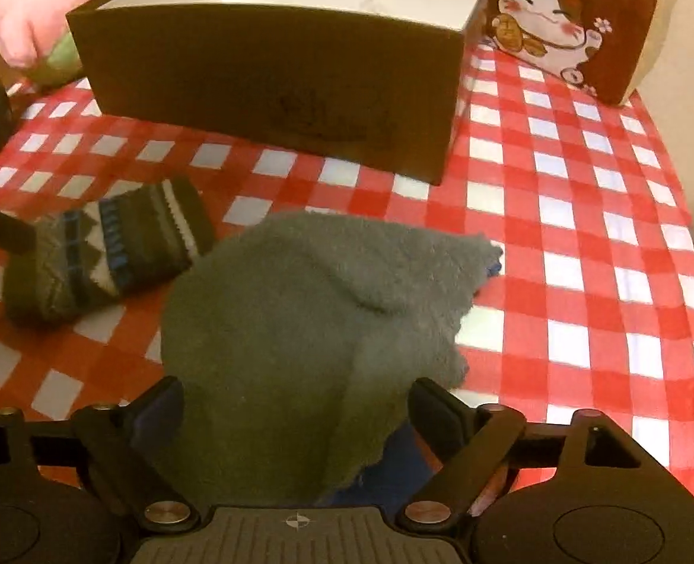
What distance separates point x=538, y=89 from point x=292, y=197, in inches? Digits only.
=> 11.6
Could you estimate how far the patterned sock near x=108, y=254 is from the camera, in inches? Digits only.
=> 9.7
